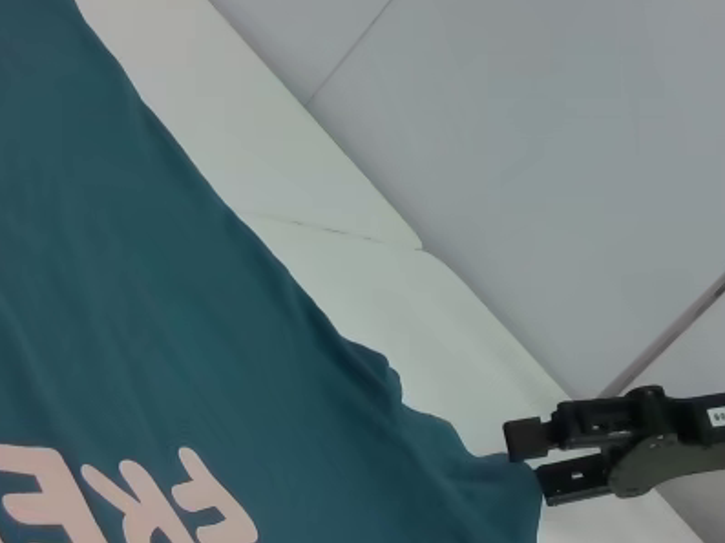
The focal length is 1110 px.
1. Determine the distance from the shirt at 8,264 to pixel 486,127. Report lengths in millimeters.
roughly 552 mm
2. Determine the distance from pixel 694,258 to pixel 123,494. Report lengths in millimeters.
roughly 570 mm
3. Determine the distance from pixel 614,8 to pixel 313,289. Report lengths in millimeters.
roughly 374 mm
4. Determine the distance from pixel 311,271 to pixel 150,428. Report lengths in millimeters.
roughly 273 mm
